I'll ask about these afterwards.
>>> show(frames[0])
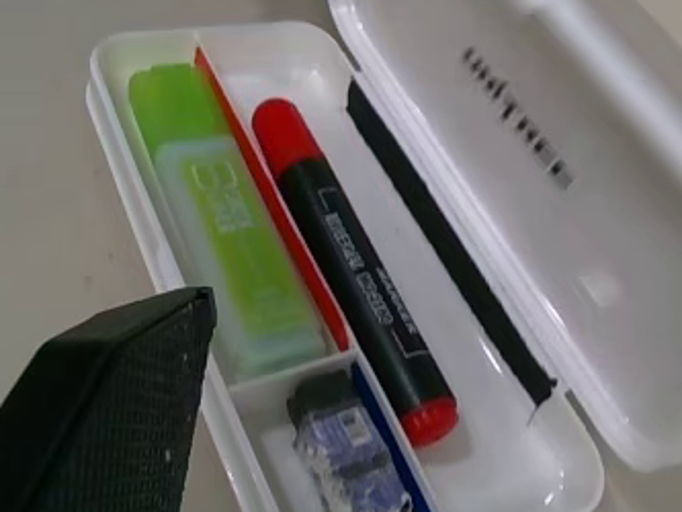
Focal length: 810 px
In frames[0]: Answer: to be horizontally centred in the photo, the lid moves left.
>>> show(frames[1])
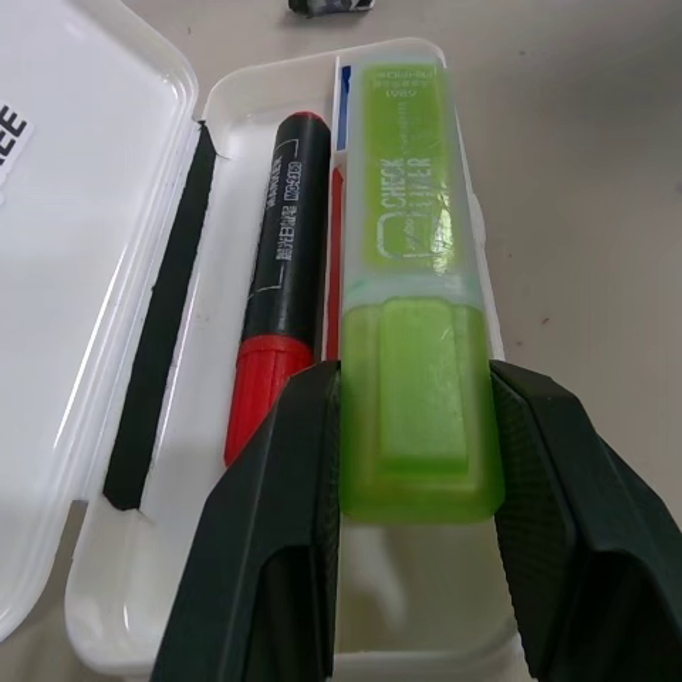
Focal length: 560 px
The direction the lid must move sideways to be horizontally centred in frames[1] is right.
